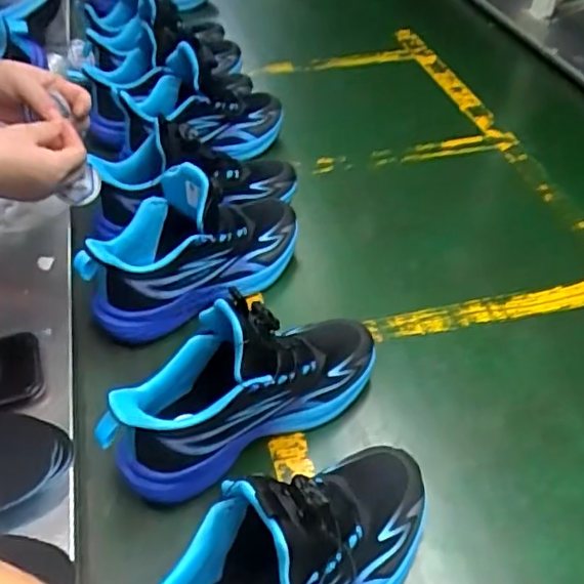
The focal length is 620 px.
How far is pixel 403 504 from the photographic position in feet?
1.470

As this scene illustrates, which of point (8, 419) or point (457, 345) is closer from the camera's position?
point (8, 419)

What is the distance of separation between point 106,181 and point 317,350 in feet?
0.993

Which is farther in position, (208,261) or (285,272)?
(285,272)

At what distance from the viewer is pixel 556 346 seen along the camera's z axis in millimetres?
628

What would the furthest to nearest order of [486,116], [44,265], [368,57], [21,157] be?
[368,57], [486,116], [44,265], [21,157]

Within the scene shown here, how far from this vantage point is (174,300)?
0.610m

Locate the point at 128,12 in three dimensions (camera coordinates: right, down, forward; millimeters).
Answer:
(-274, -468, 1036)

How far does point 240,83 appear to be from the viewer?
948 millimetres

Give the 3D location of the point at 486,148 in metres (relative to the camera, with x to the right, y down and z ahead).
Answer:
(0.284, -0.211, 0.905)

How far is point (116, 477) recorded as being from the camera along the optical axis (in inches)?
20.39

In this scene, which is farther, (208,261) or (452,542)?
(208,261)

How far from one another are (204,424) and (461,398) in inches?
10.23

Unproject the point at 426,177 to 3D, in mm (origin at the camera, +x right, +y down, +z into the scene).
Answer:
(184, -156, 846)

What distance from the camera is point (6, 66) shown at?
2.053ft

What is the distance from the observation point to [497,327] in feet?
2.129

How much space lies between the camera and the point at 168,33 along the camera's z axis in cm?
86.8

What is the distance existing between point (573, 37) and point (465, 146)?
490 millimetres

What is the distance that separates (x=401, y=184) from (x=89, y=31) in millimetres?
535

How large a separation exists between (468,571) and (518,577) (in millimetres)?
36

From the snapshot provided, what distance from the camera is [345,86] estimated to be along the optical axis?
3.517 ft

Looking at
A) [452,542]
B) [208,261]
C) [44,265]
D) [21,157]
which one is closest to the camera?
[452,542]

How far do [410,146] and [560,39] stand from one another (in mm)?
537
